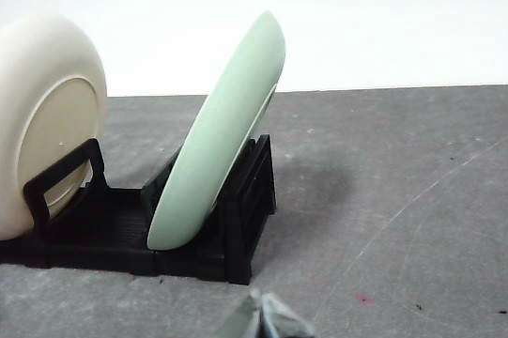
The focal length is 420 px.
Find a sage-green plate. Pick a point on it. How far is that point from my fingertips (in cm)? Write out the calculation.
Where the fingertips would meet: pixel (261, 304), depth: about 13.4 cm
Sage-green plate: pixel (234, 107), depth: about 24.5 cm
Forward = object depth - fingertip depth = 24.5 - 13.4 = 11.1 cm
Right of the fingertips: about -1.6 cm
Down from the fingertips: about -9.3 cm
Total distance = sqrt(forward^2 + right^2 + down^2) = sqrt(11.1^2 + (-1.6)^2 + (-9.3)^2) = 14.6 cm
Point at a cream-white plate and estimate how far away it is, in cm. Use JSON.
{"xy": [32, 90], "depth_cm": 30.0}
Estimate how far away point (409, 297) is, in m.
0.30
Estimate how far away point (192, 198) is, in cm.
25.7
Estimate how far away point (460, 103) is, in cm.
62.4
